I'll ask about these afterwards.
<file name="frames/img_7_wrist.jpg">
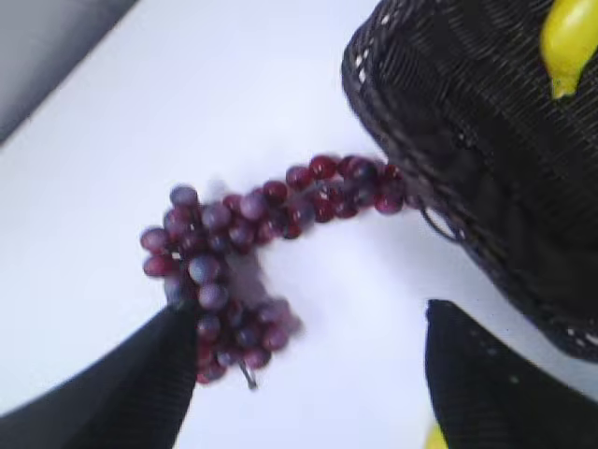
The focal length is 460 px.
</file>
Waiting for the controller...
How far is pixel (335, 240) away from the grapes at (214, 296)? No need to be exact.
9 cm.

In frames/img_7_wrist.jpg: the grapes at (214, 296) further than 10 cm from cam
Yep.

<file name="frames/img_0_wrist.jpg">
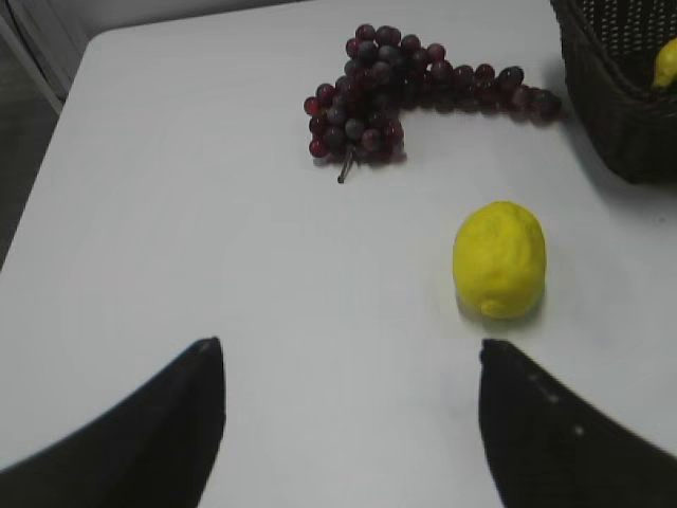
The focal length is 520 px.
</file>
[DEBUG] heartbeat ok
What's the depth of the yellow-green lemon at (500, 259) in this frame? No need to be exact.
33 cm.

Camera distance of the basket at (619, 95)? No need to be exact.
36 cm.

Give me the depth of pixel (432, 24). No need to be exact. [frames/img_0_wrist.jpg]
58 cm.

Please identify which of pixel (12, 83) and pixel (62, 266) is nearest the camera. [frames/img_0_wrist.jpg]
Pixel (62, 266).

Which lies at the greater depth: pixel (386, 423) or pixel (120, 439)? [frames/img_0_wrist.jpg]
Pixel (386, 423).

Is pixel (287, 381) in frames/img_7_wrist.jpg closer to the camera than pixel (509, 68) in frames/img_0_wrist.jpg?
Yep.

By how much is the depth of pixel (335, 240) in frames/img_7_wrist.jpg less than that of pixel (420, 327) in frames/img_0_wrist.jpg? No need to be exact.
5 cm.

